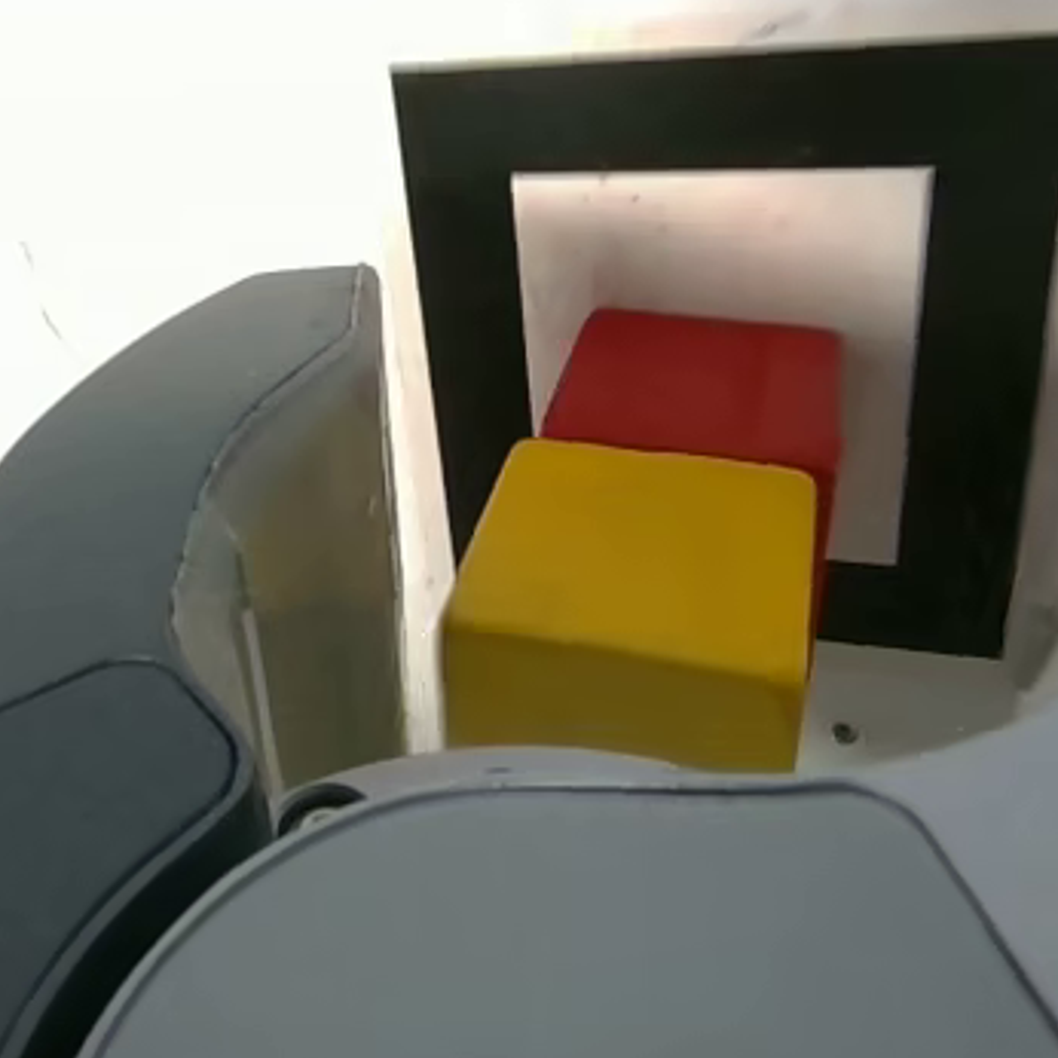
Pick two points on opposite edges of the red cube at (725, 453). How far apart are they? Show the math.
Physical span ≈ 3.9 cm
Edges: (542, 427), (836, 470)
Span in pixels = sqrt((836 - 542)^2 + (470 - 427)^2) = 297 px
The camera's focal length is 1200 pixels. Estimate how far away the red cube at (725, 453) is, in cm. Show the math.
Distance = focal length * physical span / span in pixels = 1200 * 3.9 / 297 = 15.8 cm
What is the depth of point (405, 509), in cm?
23.2
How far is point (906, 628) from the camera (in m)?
0.208
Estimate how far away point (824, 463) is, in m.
0.156
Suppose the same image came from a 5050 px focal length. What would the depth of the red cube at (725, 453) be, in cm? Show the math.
Distance = focal length * physical span / span in pixels = 5050 * 3.9 / 297 = 66.3 cm
